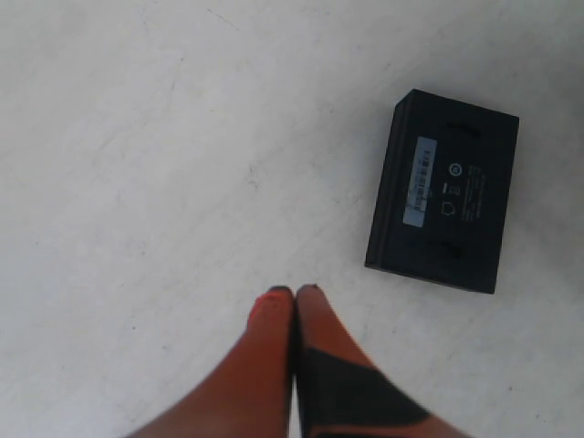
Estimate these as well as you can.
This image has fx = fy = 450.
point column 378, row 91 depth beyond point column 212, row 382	0.151 meters.
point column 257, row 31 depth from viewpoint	0.221 meters.
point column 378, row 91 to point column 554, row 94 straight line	0.094 meters.
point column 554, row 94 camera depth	0.235 meters.
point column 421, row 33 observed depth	0.231 meters.
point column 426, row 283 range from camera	0.214 meters.
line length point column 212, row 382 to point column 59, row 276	0.150 meters.
